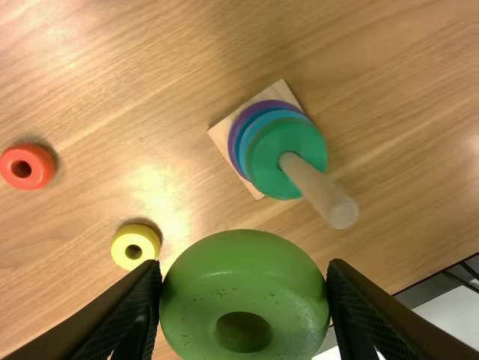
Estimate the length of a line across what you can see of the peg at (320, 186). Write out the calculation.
Actual size ~ 1.5 cm
Endpoints: (307, 199), (329, 179)
Size in the image = sqrt((329 - 307)**2 + (199 - 179)**2) = 30 px
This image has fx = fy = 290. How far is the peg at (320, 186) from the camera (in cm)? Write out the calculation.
Distance = focal length * actual size / size in the image = 290 * 1.5 / 30 = 14.5 cm
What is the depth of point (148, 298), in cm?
8.4
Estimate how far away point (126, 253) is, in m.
0.295
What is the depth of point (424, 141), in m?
0.311
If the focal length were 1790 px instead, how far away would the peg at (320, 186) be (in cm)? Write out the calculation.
Distance = focal length * actual size / size in the image = 1790 * 1.5 / 30 = 89.5 cm
